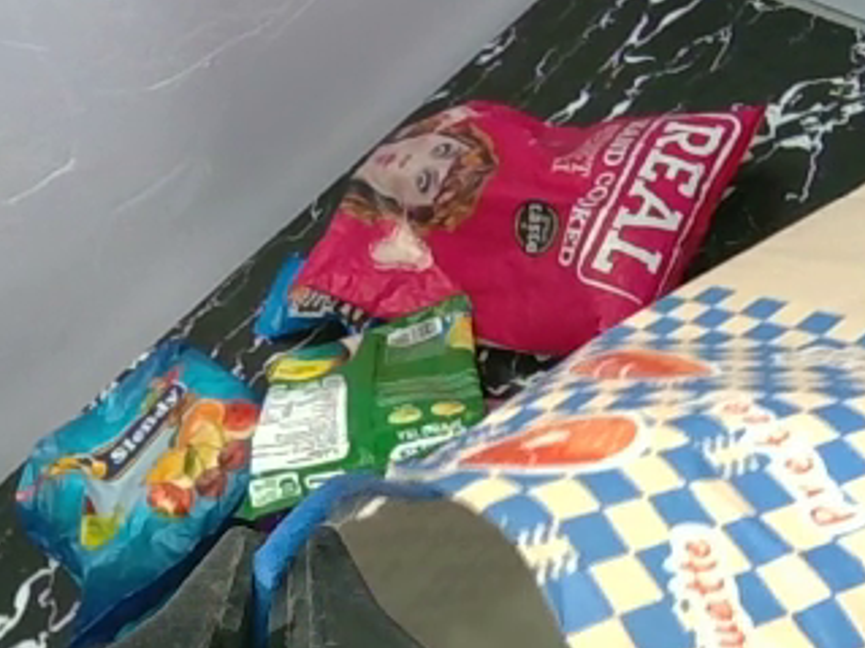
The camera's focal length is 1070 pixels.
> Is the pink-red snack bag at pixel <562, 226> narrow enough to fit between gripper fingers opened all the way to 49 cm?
Yes.
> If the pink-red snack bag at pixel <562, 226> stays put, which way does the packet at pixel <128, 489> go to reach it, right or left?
Right.
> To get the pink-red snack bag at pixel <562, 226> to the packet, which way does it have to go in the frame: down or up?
Down.
